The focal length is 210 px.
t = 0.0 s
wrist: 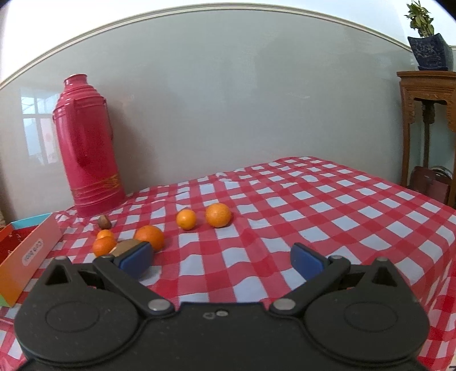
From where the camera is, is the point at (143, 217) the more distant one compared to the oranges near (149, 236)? Yes.
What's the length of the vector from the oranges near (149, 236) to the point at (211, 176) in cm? Roughly 36.1 centimetres.
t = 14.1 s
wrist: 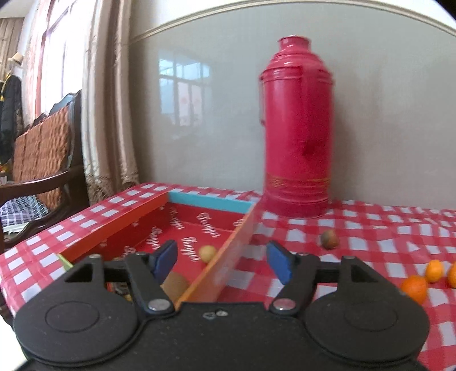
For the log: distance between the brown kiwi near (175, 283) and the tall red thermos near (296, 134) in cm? Roughly 30.2 centimetres.
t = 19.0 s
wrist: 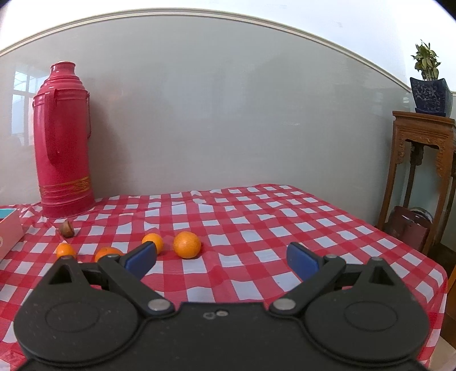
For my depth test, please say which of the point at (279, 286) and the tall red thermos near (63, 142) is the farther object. The tall red thermos near (63, 142).
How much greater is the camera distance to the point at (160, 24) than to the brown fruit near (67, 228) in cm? Roughly 14.5 centimetres.
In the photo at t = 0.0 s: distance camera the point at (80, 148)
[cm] Roughly 39.2 centimetres.
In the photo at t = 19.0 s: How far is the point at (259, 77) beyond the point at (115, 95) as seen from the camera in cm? Roughly 9.0 centimetres.
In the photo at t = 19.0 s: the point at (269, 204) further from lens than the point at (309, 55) No.
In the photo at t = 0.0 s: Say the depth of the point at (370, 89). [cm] Roughly 65.8 centimetres.
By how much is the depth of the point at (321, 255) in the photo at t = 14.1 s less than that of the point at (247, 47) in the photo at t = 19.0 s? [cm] 25.3 centimetres.
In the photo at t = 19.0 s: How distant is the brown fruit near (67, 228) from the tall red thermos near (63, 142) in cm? Roughly 18.7 centimetres.
